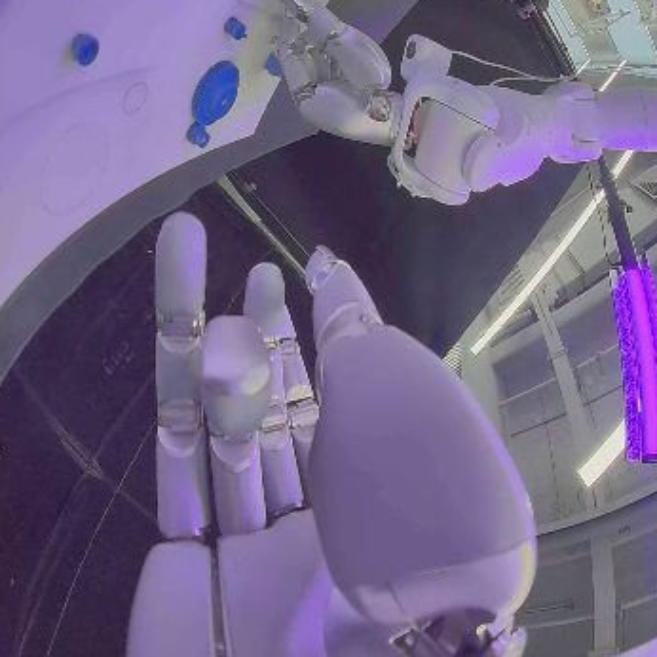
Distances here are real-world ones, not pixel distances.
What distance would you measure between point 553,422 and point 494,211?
2.112m

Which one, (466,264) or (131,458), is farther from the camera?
(466,264)

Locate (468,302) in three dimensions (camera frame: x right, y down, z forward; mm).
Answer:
(813, -131, 1358)

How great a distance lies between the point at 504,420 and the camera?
2420 mm

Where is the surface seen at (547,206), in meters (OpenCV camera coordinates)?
(1.207, -0.583, 1.050)

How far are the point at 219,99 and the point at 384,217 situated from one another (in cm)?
105.4

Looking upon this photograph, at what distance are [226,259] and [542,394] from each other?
307.9 centimetres

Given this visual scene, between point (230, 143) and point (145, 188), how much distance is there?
164 mm

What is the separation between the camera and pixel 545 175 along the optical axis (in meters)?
0.978

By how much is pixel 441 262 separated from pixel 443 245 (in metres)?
0.078

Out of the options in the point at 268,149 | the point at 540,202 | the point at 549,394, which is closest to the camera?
the point at 268,149

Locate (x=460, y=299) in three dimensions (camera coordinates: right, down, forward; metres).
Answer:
(0.755, -0.146, 1.349)

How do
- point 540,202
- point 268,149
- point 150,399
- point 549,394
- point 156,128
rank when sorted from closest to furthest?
1. point 156,128
2. point 268,149
3. point 150,399
4. point 540,202
5. point 549,394

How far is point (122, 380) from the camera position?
58.3 cm

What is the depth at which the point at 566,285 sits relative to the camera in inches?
91.75

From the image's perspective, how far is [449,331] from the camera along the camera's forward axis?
1.461m

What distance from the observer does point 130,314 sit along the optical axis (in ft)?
2.076

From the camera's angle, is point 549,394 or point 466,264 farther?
point 549,394

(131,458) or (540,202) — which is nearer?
(131,458)

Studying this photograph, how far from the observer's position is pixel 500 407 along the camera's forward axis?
2.465m

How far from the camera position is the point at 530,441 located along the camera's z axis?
2054 mm

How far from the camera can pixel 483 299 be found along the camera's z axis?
1323mm

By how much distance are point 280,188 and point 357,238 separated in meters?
0.411
